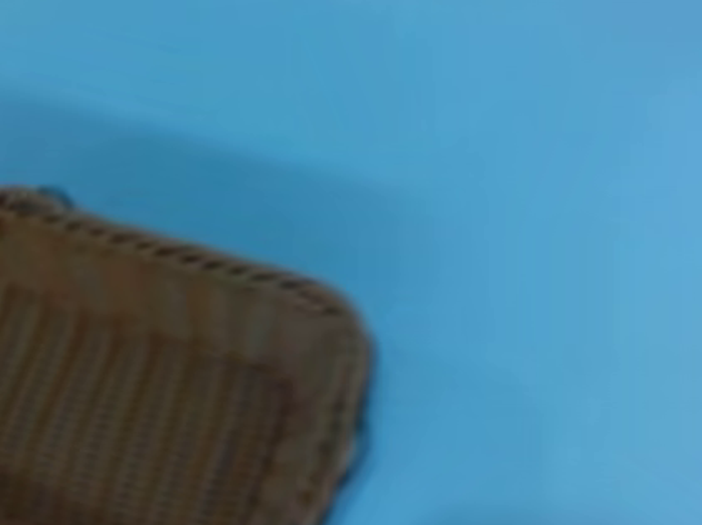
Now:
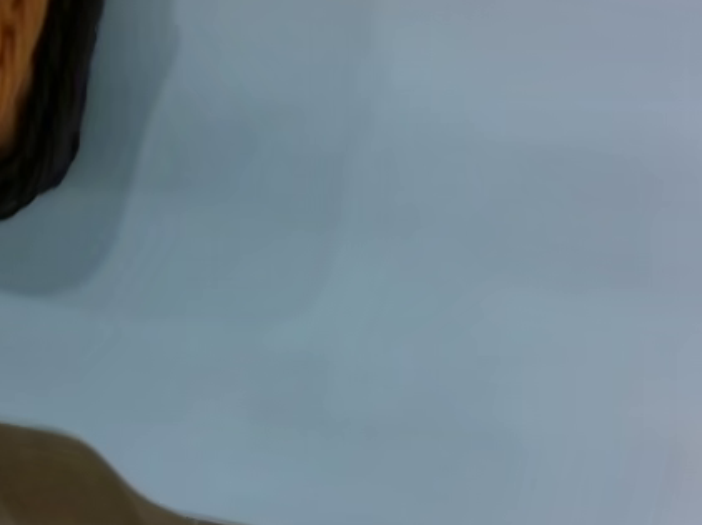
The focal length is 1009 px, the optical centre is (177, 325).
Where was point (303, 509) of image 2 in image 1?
out of view
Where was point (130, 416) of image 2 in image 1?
out of view
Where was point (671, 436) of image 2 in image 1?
out of view
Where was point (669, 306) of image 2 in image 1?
out of view
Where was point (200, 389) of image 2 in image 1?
out of view
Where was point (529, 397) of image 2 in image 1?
out of view
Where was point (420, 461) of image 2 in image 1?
out of view
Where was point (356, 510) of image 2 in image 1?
out of view
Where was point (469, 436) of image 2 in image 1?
out of view
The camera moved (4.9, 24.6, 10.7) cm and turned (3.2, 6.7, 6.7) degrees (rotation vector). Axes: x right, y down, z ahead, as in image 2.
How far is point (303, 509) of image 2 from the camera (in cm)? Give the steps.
Same point in image 1: out of view, so can't triangulate
Estimated depth ≈ 43.2 cm
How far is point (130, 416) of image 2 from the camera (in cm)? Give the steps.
Same point in image 1: out of view, so can't triangulate
Estimated depth ≈ 44.9 cm
